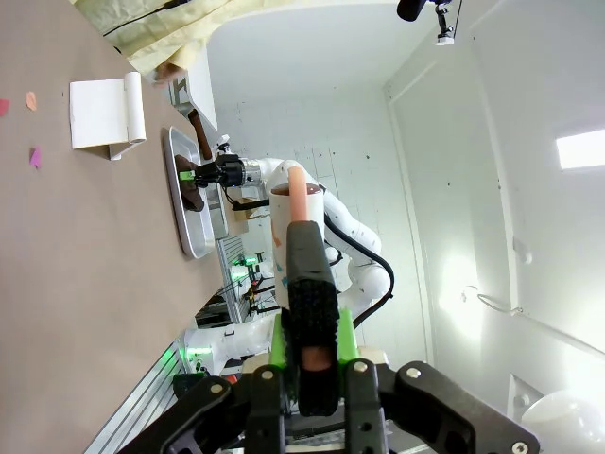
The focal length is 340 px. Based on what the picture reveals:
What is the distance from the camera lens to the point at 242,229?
2.807 m

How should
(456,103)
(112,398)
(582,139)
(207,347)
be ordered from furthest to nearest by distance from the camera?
(456,103) → (582,139) → (207,347) → (112,398)

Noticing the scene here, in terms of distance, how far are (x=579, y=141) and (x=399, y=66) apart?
264.9cm

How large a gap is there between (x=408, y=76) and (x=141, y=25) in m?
3.753

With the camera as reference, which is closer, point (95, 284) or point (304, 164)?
point (95, 284)

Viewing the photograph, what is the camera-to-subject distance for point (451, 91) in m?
2.925

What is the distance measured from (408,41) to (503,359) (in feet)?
11.294

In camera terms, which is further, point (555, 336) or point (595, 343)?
point (555, 336)

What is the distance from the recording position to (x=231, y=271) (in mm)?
2170

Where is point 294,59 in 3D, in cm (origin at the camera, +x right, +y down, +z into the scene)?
(-16.2, -204.3, 338.9)

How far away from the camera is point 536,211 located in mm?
2200

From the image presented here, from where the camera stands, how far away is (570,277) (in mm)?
1917

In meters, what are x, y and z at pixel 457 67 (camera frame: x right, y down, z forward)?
(1.393, -1.667, 2.717)

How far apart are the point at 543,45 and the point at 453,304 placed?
2945 millimetres

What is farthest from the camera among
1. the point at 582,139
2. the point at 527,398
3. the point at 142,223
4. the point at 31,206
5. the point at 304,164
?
the point at 304,164

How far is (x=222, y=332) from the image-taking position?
107.7 cm

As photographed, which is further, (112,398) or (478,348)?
(478,348)

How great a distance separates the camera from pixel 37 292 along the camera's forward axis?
273 millimetres

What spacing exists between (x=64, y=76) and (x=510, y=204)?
115.63 inches

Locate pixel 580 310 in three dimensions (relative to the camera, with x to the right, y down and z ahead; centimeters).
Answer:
(189.9, 46.1, 182.3)

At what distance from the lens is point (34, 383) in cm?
23.1

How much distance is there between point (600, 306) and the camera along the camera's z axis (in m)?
1.631

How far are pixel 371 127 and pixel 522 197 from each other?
251.0 centimetres
